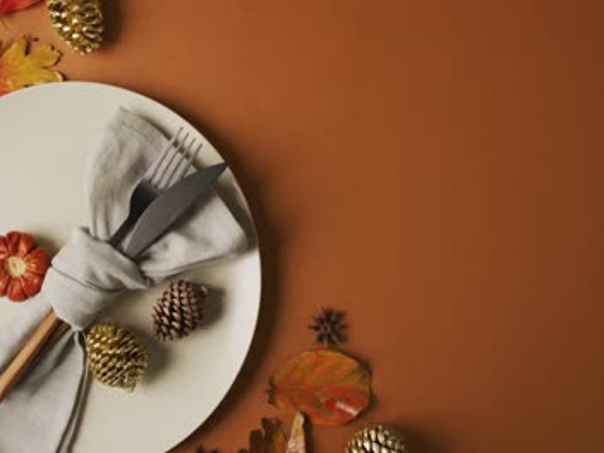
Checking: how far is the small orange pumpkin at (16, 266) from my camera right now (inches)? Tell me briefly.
The distance from the camera to the small orange pumpkin at (16, 266) is 29.6 inches.
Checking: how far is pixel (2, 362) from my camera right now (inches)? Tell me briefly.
Pixel (2, 362) has a depth from the camera of 29.0 inches.
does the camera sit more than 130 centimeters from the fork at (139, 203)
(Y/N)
N
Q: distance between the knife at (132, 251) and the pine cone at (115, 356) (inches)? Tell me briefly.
As the crow flies, the knife at (132, 251) to the pine cone at (115, 356) is 2.8 inches.
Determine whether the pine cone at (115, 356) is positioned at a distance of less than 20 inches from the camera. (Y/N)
N
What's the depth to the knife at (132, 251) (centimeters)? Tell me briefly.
The distance from the camera to the knife at (132, 251) is 73.6 centimeters.
